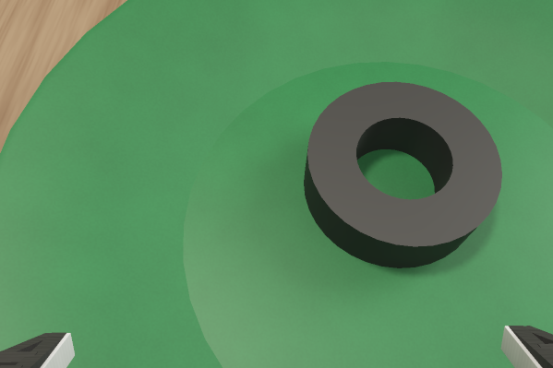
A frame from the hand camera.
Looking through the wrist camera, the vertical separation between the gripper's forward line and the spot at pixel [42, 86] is 5.1 centimetres up.
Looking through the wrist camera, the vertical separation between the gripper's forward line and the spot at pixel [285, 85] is 4.9 centimetres up.
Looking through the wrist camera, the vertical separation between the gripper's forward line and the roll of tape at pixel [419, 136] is 3.4 centimetres up.
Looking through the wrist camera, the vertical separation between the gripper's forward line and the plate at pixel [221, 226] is 0.5 centimetres up.
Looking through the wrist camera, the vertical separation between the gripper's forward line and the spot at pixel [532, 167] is 2.1 centimetres up.
